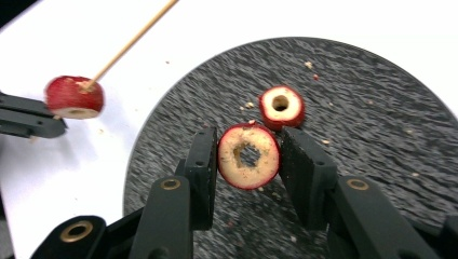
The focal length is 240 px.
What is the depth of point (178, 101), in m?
0.18
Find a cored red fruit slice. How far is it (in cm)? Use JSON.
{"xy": [238, 172], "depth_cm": 8.3}
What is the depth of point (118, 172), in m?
0.20
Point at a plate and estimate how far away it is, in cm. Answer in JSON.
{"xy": [379, 108], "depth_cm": 14.6}
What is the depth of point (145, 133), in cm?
17.9
